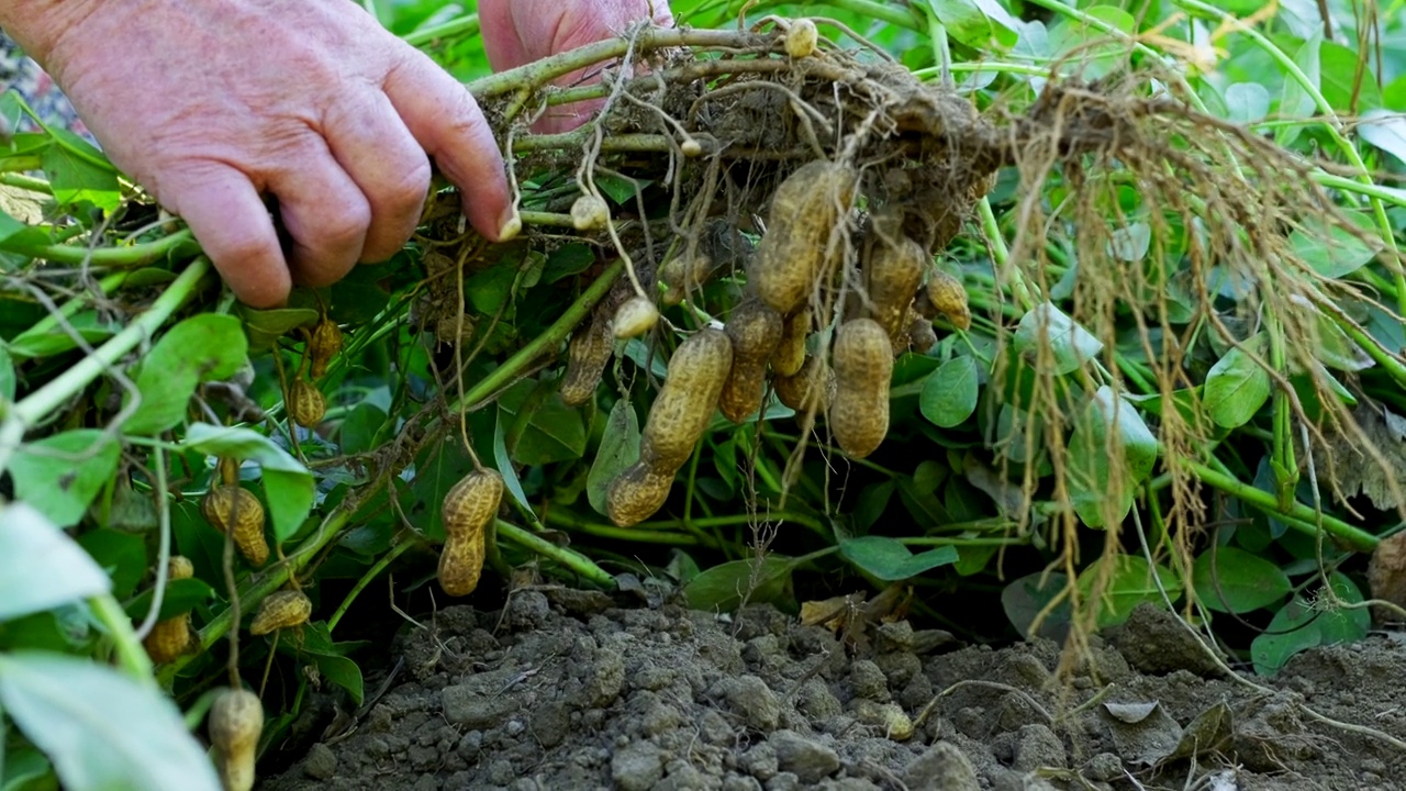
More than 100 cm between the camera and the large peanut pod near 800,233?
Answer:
no
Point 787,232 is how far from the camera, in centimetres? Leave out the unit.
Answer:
49.6
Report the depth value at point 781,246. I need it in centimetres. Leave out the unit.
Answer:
49.7
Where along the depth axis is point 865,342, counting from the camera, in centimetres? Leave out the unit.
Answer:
48.8
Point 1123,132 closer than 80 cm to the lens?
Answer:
yes
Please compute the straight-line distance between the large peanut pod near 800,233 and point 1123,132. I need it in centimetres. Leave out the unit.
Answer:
8.1
